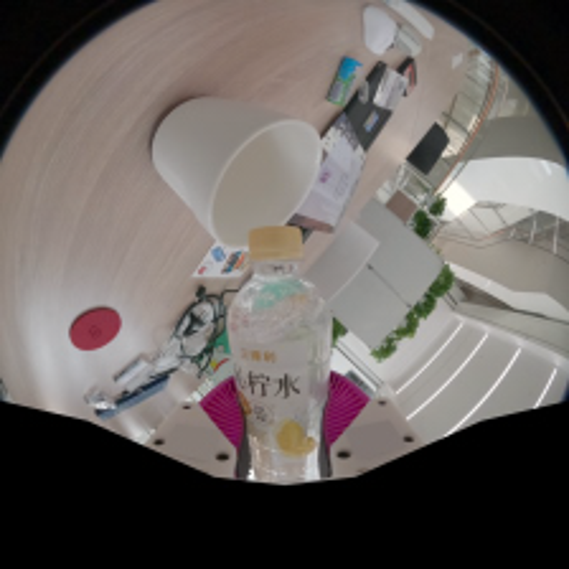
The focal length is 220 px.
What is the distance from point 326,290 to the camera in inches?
39.00

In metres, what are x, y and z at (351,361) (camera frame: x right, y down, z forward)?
(2.430, 2.842, 7.433)

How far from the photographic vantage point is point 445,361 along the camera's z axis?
593.3 cm

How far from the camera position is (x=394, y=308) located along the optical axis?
8.703 feet

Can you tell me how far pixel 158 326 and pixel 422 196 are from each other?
347.9cm

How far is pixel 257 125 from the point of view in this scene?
0.083 metres

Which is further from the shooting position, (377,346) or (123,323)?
(377,346)

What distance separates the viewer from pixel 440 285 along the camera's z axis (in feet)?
8.203

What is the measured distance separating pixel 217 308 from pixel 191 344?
0.112m

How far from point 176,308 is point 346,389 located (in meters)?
0.318

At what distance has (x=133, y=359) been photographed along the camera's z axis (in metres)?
0.327

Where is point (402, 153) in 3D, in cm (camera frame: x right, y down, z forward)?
(46.9, -51.5, 67.6)

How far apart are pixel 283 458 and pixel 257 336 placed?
0.285ft

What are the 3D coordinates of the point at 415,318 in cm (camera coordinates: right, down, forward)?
(181.3, 49.3, 267.5)

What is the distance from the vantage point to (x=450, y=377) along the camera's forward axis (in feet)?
16.823

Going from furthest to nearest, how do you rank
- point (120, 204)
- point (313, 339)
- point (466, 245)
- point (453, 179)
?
point (466, 245), point (453, 179), point (120, 204), point (313, 339)

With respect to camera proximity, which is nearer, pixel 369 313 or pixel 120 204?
pixel 120 204

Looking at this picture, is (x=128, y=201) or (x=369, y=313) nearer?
(x=128, y=201)

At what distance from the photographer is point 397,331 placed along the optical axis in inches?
108.91

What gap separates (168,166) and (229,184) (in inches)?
1.90

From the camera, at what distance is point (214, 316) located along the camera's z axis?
467 mm

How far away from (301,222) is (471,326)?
28.499 ft

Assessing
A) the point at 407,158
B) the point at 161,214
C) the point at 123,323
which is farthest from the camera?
the point at 407,158
